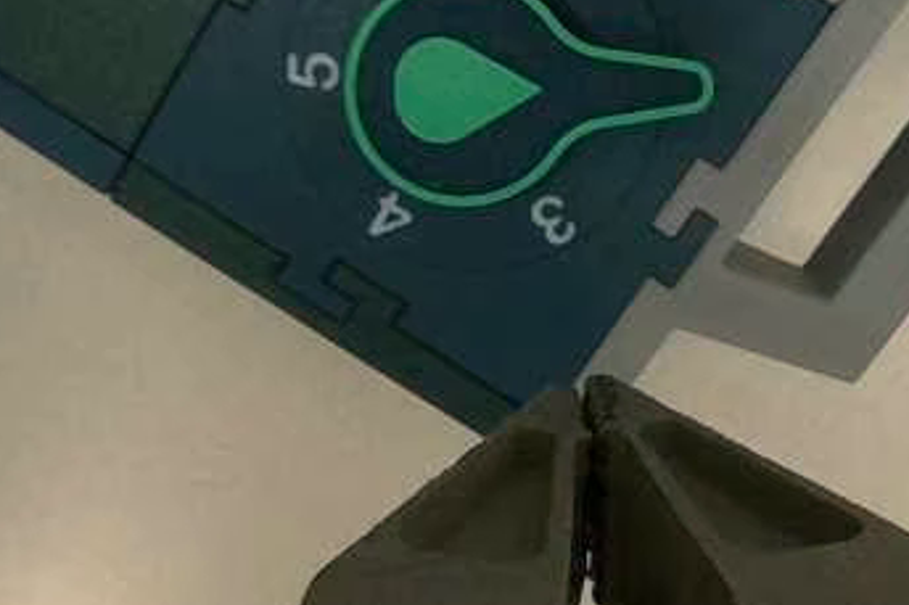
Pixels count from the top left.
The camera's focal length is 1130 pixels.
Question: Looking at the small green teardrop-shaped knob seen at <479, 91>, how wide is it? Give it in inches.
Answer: Maybe 0.8 inches.

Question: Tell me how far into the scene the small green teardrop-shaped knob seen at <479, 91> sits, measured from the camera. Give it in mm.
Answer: About 196 millimetres from the camera.

